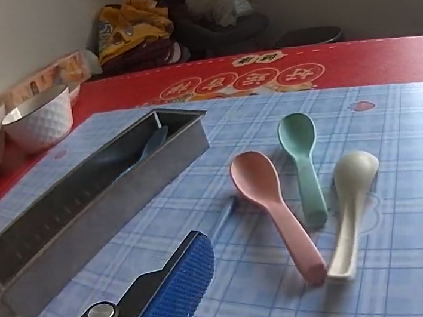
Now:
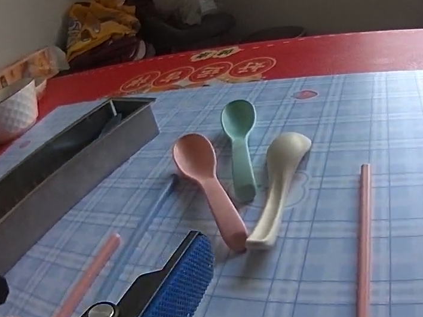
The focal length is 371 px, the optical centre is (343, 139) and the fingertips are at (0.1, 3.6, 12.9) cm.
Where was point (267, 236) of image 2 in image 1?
[348, 269]
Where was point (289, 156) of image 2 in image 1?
[359, 178]
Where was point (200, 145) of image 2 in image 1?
[260, 165]
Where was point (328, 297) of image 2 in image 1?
out of view
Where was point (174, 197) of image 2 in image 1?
[236, 221]
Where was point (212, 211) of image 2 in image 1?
[283, 239]
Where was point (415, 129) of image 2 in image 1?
out of view
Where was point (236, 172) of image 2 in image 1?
[304, 196]
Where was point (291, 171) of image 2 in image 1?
[362, 194]
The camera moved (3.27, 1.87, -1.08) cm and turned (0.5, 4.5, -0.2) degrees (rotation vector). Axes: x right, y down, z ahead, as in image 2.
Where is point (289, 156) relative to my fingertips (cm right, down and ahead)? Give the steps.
In image 1: (359, 178)
Lens distortion: small
With the camera's turn undone = (359, 178) rotated by (-0.5, -4.5, 0.2) degrees = (330, 181)
Parallax in x = 330 − 289 = 41 px
Pixels from centre = 330 − 343 = -13 px
Depth = (focal length × move right − pixels from centre × move ahead) / parallax = (371 × 3.27 − (-13) × (-1.08)) / 41 = (1213.17 − 14.04) / 41 = 1199.13 / 41 = 29.2 cm
Right of the camera = (x − centre x) × depth / focal length = (289 − 343) × 29.2 / 371 = -4.3 cm
Down from the camera = (y − centre y) × depth / focal length = (156 − 139) × 29.2 / 371 = 1.3 cm
From the fingertips = (right, down, depth) − fingertips = (-4.3, 1.3, 29.2) − (0.1, 3.6, 12.9) = (-4.4, -2.3, 16.3) cm
Between the fingers? no
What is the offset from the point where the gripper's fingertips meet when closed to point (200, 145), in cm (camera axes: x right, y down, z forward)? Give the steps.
In image 1: (260, 165)
Lens distortion: too large to triangulate
Depth by eye ≈ 31.3 cm
Right of the camera ≈ -12.7 cm
Down from the camera ≈ 0.6 cm
From the fingertips = (right, down, depth) − fingertips = (-12.7, 0.6, 31.3) − (0.1, 3.6, 12.9) = (-12.8, -3.0, 18.4) cm
Between the fingers? no
